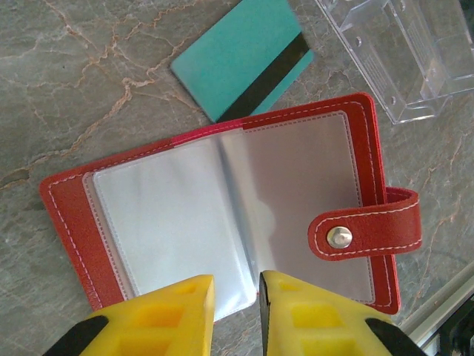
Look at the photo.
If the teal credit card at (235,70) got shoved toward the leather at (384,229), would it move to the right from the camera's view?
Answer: yes
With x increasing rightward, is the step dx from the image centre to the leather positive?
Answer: yes
